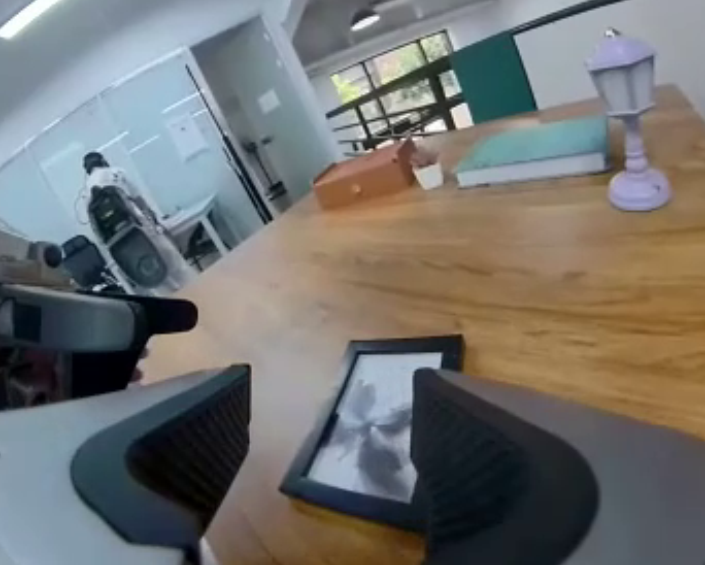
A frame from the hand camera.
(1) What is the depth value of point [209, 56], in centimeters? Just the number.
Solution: 290.7
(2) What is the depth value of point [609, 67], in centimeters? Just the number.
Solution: 20.0
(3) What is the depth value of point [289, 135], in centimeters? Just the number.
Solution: 333.1
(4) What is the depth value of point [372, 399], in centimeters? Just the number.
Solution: 25.5
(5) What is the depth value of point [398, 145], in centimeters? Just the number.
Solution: 64.7
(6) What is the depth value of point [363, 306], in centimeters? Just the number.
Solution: 38.1
